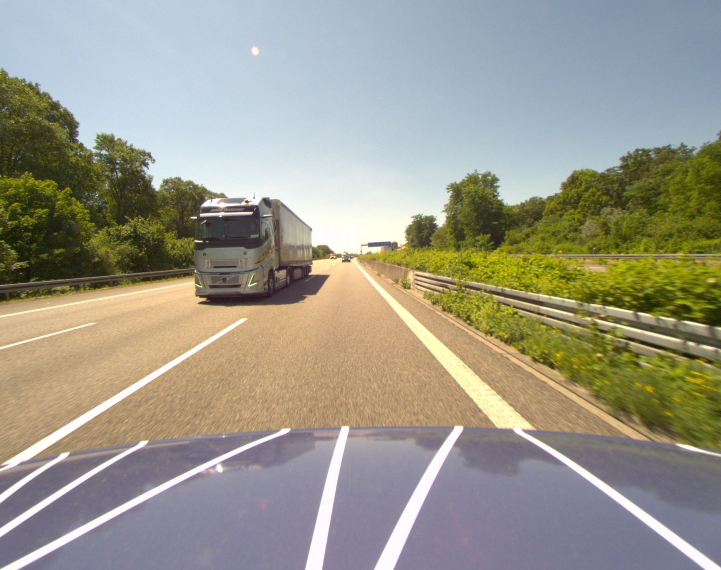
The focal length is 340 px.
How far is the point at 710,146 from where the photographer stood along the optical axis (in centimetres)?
4735

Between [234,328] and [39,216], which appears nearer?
[234,328]

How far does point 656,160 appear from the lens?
65.6 m

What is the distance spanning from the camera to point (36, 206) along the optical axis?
19397mm

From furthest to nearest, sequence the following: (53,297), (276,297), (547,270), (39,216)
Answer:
1. (39,216)
2. (53,297)
3. (276,297)
4. (547,270)

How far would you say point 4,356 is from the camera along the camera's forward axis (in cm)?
594

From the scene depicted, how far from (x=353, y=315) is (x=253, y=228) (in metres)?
5.59

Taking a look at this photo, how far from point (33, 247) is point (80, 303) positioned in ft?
32.8

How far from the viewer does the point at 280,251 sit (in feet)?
46.8

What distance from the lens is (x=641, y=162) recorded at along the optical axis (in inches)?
2649

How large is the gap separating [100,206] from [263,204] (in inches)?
3057

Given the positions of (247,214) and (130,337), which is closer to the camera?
(130,337)

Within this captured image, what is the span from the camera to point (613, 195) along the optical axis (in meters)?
71.4

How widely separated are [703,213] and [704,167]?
4.32 m

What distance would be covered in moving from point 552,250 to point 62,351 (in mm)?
46933

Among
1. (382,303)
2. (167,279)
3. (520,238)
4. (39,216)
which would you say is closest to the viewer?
(382,303)

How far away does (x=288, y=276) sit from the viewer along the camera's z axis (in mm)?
16307

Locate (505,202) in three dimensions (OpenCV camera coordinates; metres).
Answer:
(34.02, -19.77, 79.69)

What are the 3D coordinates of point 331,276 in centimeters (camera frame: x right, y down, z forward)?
(-224, -67, 2509)

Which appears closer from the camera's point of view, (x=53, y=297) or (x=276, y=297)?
(x=276, y=297)

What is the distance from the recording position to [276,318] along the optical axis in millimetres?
8993

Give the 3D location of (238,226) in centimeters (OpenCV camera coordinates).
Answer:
(-480, -231, 1273)

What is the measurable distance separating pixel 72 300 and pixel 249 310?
32.3 feet
